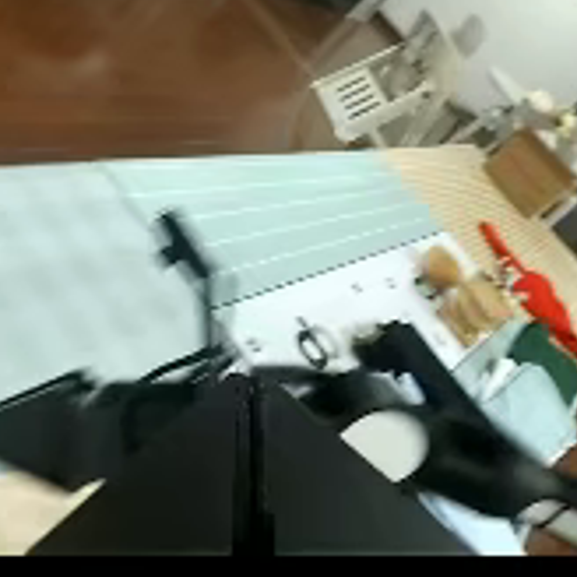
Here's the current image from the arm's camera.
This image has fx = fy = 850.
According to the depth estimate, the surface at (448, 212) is 2.24 m from the camera.
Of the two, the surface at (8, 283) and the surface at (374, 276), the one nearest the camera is the surface at (8, 283).
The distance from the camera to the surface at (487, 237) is 2.34 m.
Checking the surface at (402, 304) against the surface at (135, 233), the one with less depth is the surface at (135, 233).
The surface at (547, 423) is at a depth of 1.63 m.
